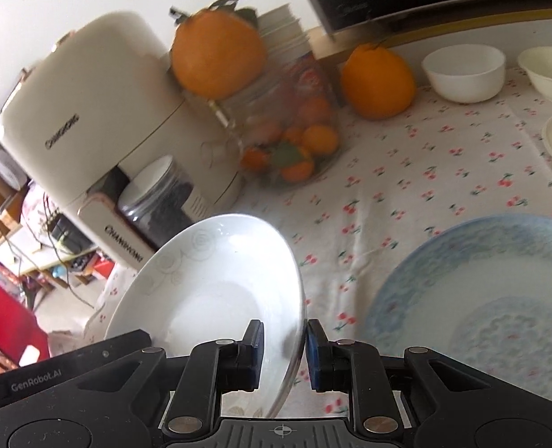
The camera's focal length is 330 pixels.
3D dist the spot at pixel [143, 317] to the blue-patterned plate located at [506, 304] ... 23.8 cm
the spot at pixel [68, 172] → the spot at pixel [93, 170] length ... 3.3 cm
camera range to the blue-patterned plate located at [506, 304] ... 16.6 cm
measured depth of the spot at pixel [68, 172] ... 31.9 cm
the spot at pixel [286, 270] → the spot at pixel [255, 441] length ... 10.8 cm
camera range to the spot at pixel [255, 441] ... 5.0 cm
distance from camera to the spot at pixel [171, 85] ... 34.7 cm
